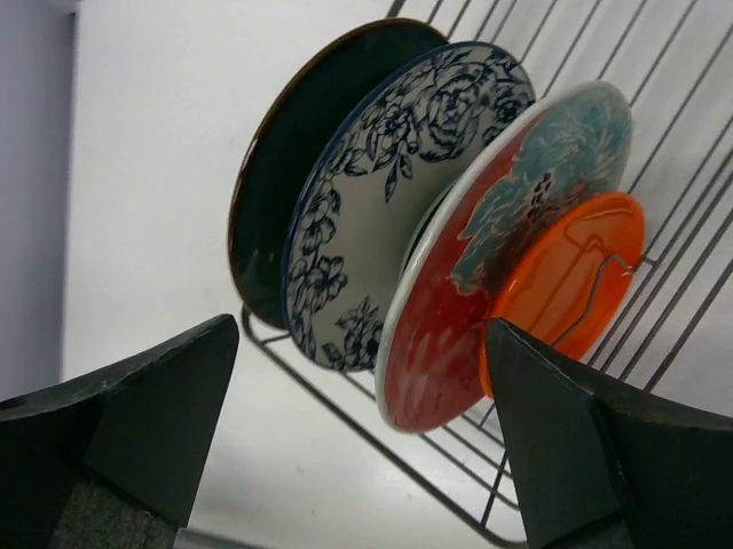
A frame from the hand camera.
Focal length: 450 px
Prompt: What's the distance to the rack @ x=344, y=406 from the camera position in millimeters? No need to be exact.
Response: About 424 millimetres from the camera.

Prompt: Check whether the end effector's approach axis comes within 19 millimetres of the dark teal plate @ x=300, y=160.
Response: No.

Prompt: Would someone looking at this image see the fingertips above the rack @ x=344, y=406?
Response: Yes.

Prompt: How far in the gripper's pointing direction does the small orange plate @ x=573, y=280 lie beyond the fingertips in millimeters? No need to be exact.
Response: The small orange plate @ x=573, y=280: 79 millimetres.

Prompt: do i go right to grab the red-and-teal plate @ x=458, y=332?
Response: Yes.

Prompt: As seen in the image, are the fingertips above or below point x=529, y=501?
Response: The fingertips appear above point x=529, y=501 in the image.

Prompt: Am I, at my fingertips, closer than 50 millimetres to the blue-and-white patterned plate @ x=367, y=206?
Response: No.

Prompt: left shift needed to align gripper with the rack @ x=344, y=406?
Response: Yes.

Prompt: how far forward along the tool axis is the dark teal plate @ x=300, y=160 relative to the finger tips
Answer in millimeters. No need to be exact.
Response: 102 millimetres more.

